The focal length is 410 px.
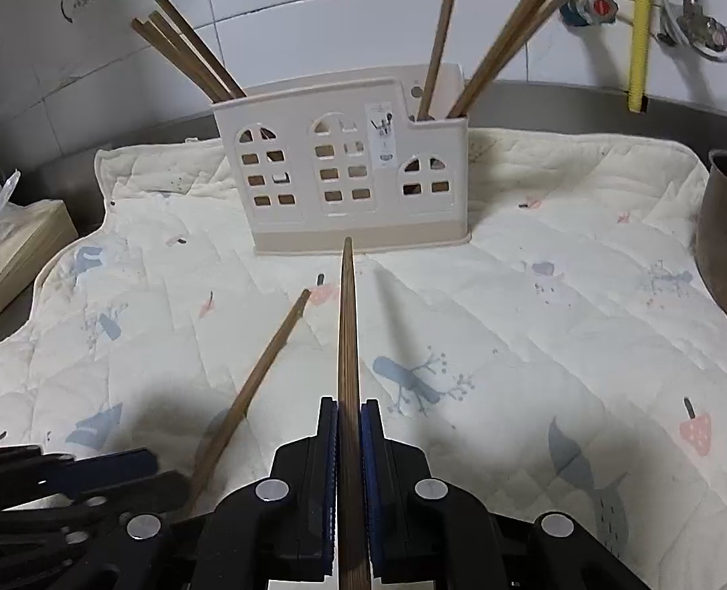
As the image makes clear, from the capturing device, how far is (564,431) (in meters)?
0.19

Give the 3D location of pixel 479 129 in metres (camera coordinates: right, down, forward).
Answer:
(0.118, -0.167, 0.383)

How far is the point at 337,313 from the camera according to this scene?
0.28 meters

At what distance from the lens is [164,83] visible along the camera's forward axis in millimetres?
422

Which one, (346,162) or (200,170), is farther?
(200,170)

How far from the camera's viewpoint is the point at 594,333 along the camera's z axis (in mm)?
238

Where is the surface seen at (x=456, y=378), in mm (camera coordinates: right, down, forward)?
(53, 47, 228)

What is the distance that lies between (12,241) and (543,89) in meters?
0.68

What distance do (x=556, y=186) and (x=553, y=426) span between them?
0.28 m

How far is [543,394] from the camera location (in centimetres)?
20.9

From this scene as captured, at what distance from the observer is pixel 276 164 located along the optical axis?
12.01 inches

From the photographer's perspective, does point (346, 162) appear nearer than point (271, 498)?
No

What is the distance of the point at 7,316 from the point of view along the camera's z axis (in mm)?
374

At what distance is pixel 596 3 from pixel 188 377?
0.44 metres

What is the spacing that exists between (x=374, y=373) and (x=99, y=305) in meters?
0.28

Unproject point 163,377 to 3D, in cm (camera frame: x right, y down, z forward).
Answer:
(-13.8, 5.6, 25.6)

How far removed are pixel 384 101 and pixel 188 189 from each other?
297 millimetres

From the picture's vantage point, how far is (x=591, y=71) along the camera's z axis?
1.122 ft

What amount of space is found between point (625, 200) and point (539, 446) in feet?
1.00

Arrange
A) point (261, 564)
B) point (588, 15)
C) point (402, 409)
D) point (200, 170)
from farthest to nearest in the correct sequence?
point (200, 170) > point (588, 15) > point (402, 409) > point (261, 564)

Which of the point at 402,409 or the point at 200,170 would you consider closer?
the point at 402,409

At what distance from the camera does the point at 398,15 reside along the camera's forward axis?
34.8 centimetres

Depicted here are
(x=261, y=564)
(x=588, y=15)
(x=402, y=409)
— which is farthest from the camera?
(x=588, y=15)
